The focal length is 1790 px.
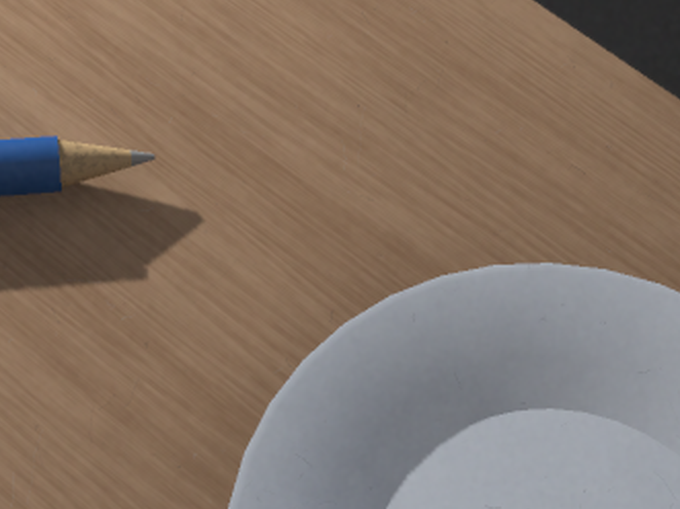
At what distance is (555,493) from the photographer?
0.56 metres

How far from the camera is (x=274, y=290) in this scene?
587 mm

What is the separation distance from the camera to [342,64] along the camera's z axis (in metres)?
0.64

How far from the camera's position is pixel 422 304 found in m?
0.57

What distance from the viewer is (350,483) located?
1.794ft

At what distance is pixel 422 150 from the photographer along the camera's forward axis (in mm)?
622

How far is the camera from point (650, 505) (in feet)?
1.84
